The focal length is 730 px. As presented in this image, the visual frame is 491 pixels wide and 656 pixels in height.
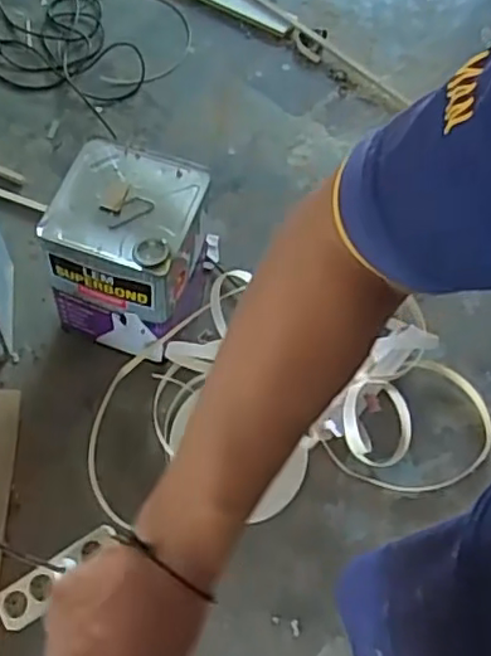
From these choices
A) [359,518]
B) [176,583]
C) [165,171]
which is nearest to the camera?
[176,583]

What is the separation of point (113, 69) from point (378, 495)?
3.857ft

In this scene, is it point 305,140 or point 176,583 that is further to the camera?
point 305,140

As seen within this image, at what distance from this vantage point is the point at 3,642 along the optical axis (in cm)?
113.2

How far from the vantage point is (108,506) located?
52.30 inches

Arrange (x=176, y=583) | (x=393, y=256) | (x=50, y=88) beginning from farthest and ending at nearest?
(x=50, y=88) → (x=176, y=583) → (x=393, y=256)

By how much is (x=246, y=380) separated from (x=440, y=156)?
0.548ft

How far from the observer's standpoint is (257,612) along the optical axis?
1254 millimetres

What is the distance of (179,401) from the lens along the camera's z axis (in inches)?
53.69

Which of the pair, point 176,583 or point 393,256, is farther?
point 176,583

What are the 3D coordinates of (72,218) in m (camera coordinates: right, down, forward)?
(-0.289, -0.183, 1.177)

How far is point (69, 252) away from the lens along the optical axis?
1.156 metres

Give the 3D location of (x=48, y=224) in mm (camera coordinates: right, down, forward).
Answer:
(-323, -169, 1154)

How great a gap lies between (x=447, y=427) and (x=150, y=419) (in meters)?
0.563

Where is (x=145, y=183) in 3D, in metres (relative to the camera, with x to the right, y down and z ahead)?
(-0.172, -0.248, 1.216)

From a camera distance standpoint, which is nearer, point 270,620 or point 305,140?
point 270,620

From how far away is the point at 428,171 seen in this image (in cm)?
32.4

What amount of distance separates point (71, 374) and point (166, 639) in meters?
1.061

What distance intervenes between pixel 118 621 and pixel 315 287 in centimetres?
20.8

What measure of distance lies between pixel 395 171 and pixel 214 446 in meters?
0.184

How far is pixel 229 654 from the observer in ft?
4.006

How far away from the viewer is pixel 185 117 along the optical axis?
1723mm

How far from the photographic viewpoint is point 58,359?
1437 mm
